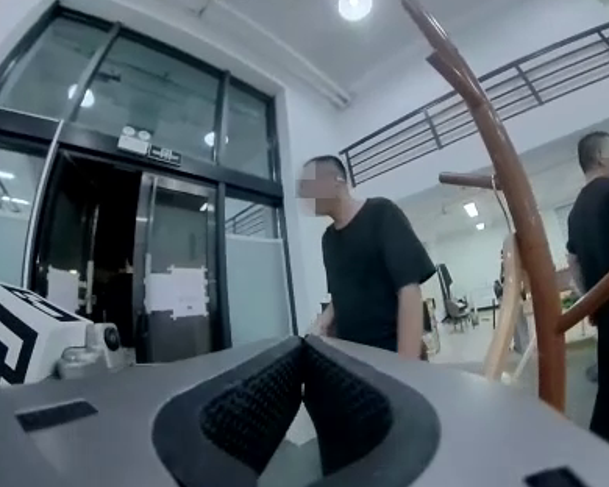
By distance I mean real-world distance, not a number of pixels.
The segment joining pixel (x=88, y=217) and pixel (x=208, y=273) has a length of 4.3 feet.
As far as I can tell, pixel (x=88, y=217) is 5.6 feet from the camera.
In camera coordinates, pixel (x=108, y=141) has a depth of 5.8 feet.
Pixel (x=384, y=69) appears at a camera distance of 12.4 feet.
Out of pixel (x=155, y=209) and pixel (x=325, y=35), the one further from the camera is pixel (x=325, y=35).
